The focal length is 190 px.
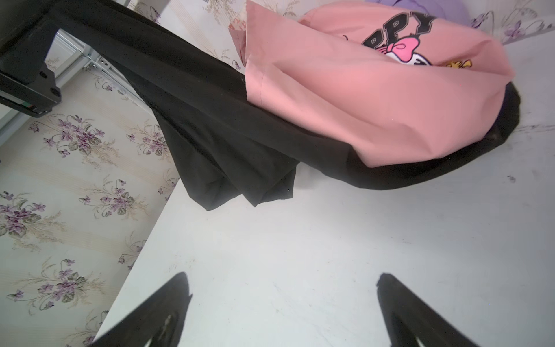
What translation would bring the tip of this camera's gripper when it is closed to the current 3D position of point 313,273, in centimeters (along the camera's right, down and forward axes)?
(4.9, 8.6, 18.8)

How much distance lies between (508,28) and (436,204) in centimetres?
30.6

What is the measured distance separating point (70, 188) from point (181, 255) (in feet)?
1.251

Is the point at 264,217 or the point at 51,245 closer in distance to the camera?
the point at 264,217

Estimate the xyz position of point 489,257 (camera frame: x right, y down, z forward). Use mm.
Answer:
(208, 80, 193)

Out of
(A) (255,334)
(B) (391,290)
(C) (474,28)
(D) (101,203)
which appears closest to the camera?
(B) (391,290)

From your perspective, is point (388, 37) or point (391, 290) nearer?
point (391, 290)

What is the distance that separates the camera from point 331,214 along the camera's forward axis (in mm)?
310

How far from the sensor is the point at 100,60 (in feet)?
1.906

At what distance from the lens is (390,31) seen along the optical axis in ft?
0.858

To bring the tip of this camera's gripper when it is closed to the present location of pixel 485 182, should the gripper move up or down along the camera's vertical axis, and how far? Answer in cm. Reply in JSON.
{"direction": "up", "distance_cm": 3.9}

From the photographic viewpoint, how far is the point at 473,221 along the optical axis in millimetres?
213

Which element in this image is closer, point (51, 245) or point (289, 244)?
point (289, 244)

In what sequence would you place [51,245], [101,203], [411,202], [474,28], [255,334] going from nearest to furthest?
[411,202] < [255,334] < [474,28] < [51,245] < [101,203]

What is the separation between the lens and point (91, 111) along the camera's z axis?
1.938 ft

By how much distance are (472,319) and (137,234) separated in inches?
32.48

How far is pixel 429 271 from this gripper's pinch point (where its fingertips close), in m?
0.210

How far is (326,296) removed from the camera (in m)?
0.258

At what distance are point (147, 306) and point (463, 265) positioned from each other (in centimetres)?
27.5

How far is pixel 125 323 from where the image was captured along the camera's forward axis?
0.064m

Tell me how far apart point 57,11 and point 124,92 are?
0.631 metres

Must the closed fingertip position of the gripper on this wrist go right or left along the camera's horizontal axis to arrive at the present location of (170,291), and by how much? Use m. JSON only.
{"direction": "left", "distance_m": 0.045}

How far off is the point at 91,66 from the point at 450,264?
0.934m

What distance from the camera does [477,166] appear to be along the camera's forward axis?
235mm

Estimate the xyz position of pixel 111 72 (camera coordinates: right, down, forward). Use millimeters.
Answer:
(-529, -290, 607)

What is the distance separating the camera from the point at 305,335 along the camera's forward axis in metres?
0.250

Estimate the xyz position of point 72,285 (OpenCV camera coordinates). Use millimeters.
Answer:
(-577, 293, 537)
